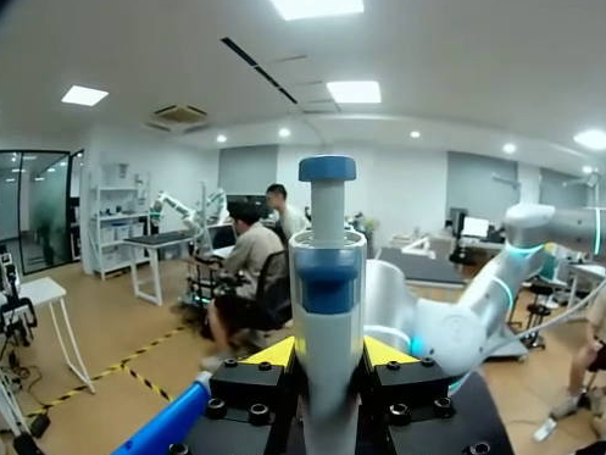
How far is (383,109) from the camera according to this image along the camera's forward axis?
333.2cm

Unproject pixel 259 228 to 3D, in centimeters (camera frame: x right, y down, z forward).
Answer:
(-30.5, 0.7, 178.6)

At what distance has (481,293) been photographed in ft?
1.235

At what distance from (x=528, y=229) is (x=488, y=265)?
0.438 ft

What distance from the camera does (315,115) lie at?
12.253 feet

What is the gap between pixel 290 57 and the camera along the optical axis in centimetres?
211.6

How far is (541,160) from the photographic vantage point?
3433 mm

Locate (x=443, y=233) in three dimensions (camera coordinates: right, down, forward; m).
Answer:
(2.869, 0.101, 4.777)

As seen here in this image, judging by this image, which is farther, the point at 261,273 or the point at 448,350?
the point at 261,273

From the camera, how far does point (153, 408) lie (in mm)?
1129

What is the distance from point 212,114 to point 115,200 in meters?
2.311

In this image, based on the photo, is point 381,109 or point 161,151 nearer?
point 381,109

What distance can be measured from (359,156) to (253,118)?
7.586 ft

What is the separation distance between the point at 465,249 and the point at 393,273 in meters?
4.736

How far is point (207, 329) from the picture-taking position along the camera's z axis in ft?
7.184

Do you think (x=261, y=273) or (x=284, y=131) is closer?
(x=261, y=273)

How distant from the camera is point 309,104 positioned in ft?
11.218

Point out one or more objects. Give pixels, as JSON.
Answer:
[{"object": "white-and-blue pipette", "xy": [327, 277]}]
